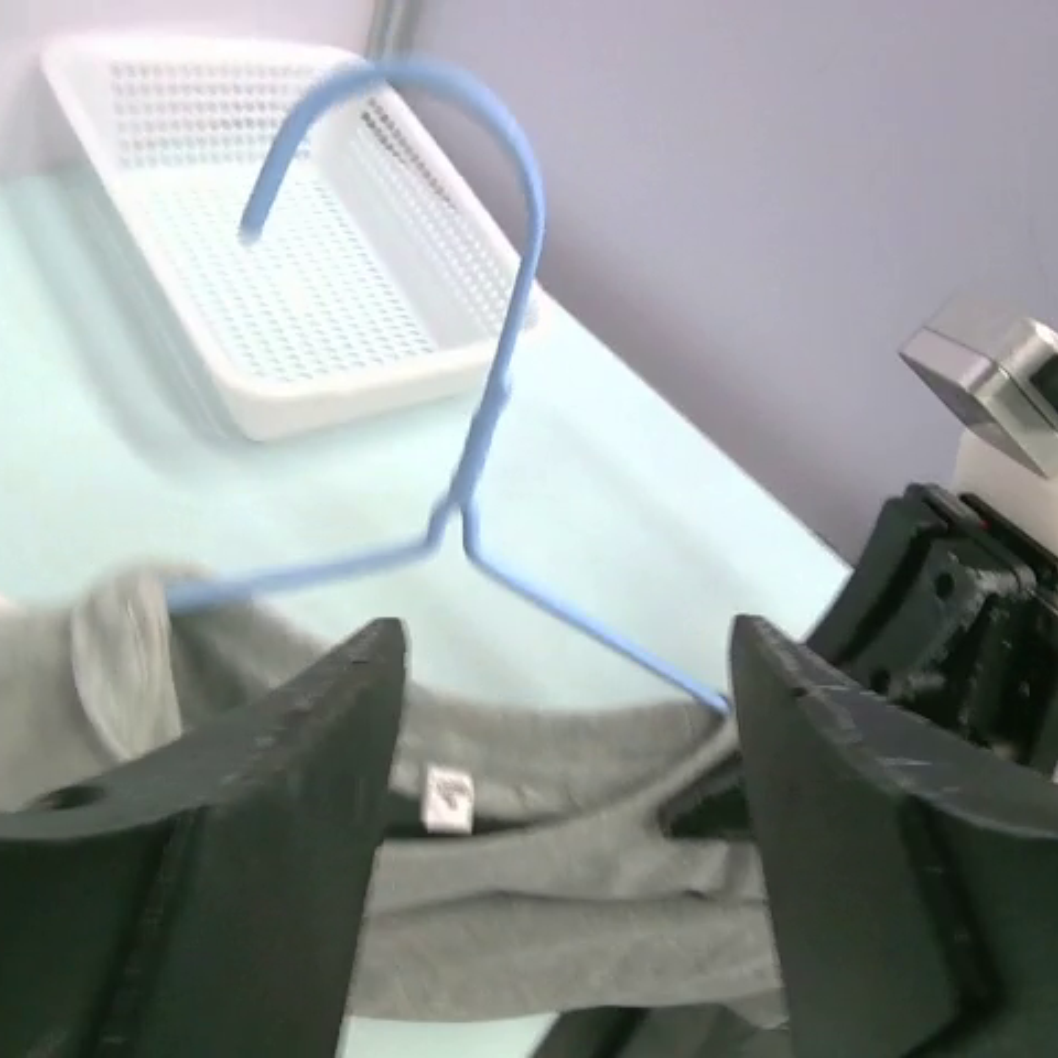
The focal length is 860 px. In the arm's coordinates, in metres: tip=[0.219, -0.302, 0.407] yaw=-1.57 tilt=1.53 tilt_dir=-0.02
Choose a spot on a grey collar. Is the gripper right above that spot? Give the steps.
Grey collar: at (569, 827)
Going straight down, the gripper lands at: (282, 995)
Gap right in the image ≈ 0.054 m
Gap up in the image ≈ 0.013 m
Image right, in the arm's axes = (cos(yaw), sin(yaw)) = (cos(-1.57), sin(-1.57)) = (0.001, -1.000)
Image up, in the arm's axes = (-sin(yaw), cos(yaw)) = (1.000, 0.001)
Move = gap right * image right + gap up * image up = 0.054 * (0.001, -1.000) + 0.013 * (1.000, 0.001) = (0.013, -0.054) m
New position = tip + move = (0.219, -0.302) + (0.013, -0.054) = (0.232, -0.356) m
Length of the move = sqrt(0.013^2 + (-0.054)^2) = 0.056 m
Lined up (within 0.02 m)? 0.056 >= 0.02, so no
